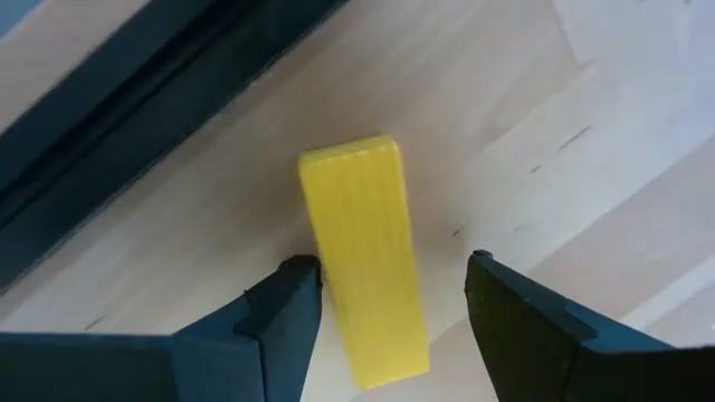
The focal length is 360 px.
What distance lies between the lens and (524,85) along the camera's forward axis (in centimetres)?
9.7

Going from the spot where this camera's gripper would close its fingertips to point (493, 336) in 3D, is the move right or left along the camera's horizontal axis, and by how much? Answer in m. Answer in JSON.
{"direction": "right", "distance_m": 0.021}

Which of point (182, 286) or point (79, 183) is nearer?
point (79, 183)

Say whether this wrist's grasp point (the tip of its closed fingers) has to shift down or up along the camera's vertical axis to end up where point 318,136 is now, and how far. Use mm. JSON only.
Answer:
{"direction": "up", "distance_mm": 36}

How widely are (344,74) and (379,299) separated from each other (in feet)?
0.194

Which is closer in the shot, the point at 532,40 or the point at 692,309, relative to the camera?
the point at 532,40

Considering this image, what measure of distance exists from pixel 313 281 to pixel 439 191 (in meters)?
0.043

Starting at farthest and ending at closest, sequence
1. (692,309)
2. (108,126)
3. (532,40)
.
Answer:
(692,309) > (532,40) > (108,126)

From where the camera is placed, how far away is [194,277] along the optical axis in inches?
3.73

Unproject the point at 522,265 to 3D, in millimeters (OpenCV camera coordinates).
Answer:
(52, 20, 117)

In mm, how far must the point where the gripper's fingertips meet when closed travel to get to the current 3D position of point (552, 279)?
56

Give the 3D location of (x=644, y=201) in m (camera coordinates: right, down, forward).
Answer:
(0.094, -0.001, 0.119)

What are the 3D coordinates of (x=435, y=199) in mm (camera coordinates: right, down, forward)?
(21, -2, 102)

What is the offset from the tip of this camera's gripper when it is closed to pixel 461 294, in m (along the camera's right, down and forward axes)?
(0.022, 0.010, 0.006)

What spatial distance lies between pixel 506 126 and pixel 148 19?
87mm

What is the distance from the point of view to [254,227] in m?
0.094

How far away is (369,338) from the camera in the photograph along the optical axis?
10.3cm

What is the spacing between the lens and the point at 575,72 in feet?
0.323

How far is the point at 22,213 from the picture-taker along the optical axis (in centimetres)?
7.3

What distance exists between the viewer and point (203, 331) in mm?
60

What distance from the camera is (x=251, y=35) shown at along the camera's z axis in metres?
0.072

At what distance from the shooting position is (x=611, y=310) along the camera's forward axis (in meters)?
0.133

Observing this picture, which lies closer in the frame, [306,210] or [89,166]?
[89,166]

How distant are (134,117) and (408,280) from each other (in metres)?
0.074

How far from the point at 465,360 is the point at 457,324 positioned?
1.6cm

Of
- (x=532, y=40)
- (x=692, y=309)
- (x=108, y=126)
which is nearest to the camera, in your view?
(x=108, y=126)
